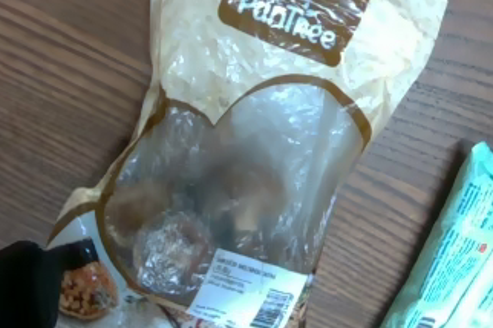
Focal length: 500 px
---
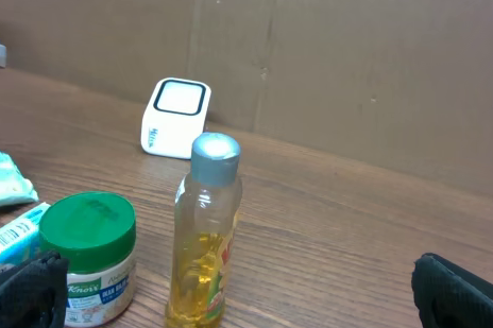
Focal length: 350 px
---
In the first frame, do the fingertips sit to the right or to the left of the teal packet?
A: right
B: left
B
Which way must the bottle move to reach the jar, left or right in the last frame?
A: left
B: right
A
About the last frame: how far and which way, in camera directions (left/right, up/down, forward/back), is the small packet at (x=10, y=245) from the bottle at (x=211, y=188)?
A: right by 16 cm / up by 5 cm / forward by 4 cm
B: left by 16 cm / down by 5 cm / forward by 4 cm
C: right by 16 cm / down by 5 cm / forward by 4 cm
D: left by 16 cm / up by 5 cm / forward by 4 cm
B
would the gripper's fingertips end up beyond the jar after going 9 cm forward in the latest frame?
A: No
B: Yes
A
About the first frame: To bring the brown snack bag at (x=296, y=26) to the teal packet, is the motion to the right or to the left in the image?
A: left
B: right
B
